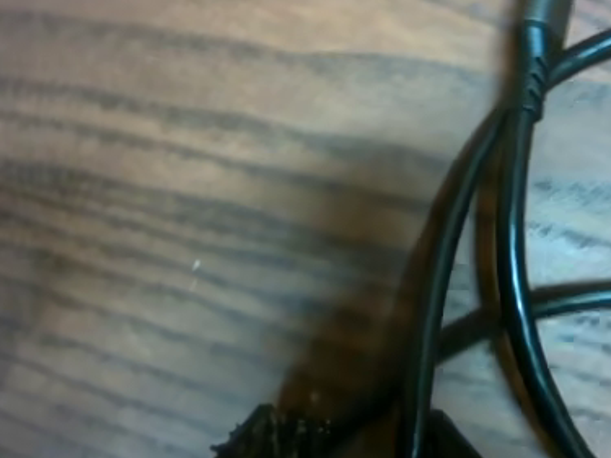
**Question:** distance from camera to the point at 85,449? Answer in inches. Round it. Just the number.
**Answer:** 4

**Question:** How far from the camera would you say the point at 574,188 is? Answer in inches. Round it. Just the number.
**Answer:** 4

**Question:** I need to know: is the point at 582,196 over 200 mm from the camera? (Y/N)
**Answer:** N.

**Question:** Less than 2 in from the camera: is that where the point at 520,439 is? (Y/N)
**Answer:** N.

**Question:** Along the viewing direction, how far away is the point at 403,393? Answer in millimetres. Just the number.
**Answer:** 88

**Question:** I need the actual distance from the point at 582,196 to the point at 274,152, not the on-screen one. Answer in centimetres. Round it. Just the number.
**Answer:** 6

